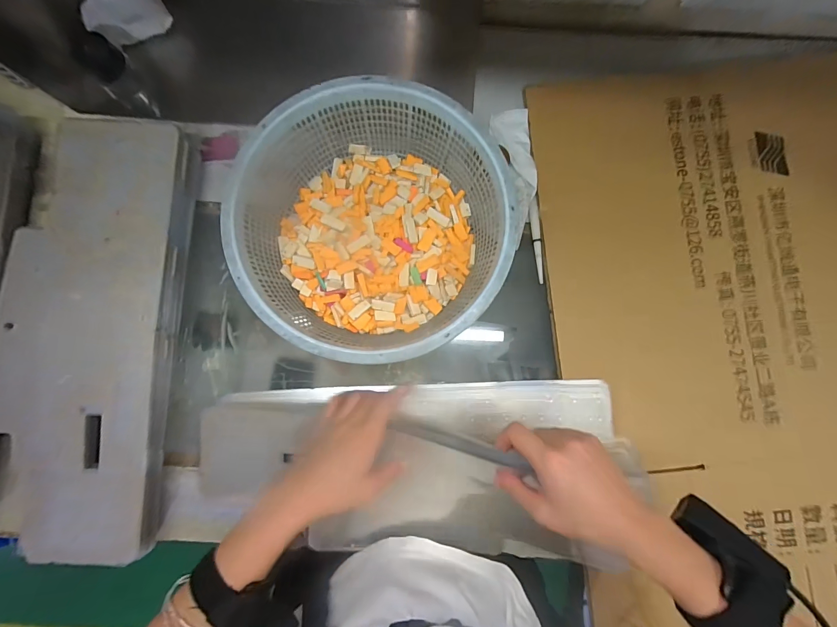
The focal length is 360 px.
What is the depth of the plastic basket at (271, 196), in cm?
37.3
